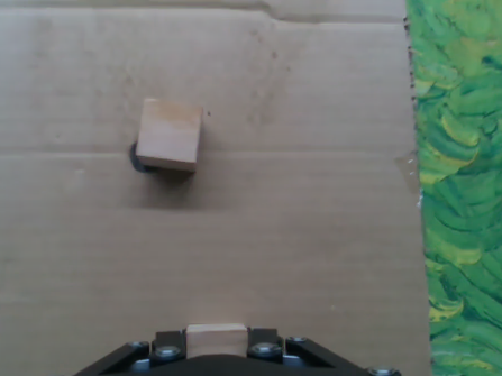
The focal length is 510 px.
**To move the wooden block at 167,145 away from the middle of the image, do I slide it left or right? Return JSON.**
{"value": "left"}

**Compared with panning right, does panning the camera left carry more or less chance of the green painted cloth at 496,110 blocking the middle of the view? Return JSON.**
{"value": "less"}

